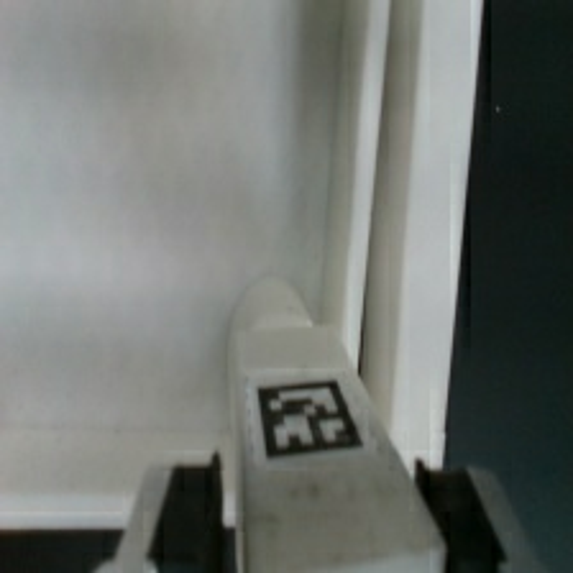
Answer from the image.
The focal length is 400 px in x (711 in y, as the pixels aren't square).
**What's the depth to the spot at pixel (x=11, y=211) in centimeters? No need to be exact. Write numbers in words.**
thirteen centimetres

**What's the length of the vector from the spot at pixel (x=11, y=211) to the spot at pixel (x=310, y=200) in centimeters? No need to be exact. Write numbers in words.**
ten centimetres

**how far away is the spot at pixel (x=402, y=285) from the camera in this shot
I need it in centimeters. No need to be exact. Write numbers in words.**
thirteen centimetres

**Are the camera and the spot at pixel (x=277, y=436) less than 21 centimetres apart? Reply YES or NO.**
YES

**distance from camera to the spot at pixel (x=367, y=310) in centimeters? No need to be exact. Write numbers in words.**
fifteen centimetres

